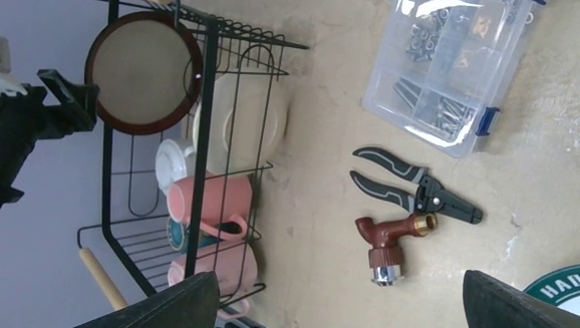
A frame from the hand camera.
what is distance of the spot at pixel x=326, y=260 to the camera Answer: roughly 599 millimetres
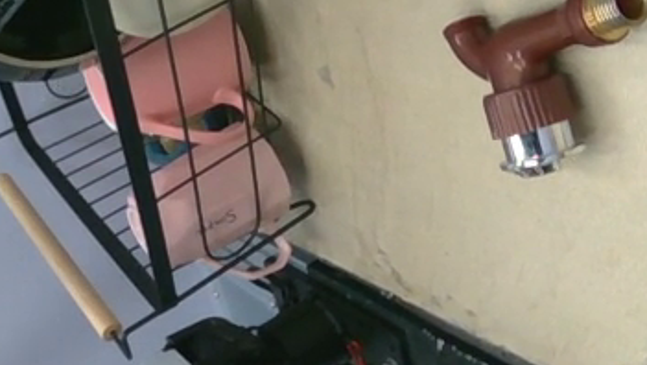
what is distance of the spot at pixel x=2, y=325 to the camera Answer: roughly 843 millimetres
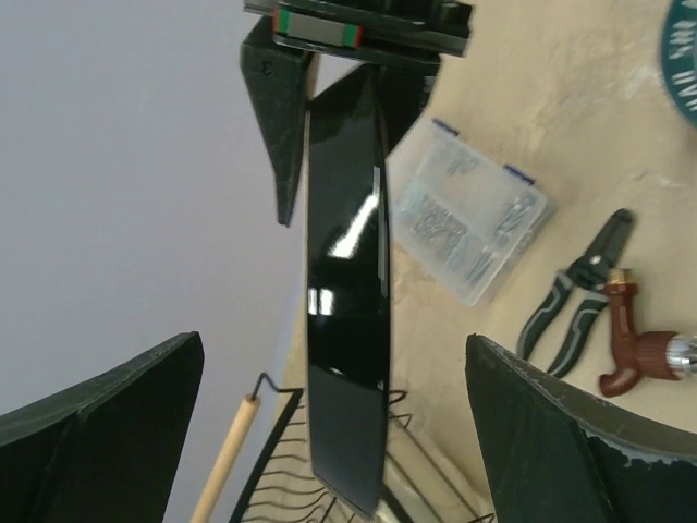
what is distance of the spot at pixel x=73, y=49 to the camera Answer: roughly 523 millimetres
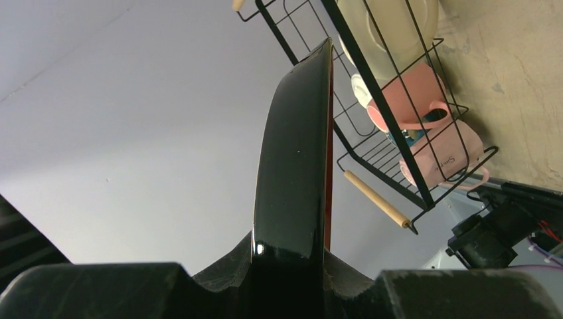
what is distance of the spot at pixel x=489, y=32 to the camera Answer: roughly 345 millimetres
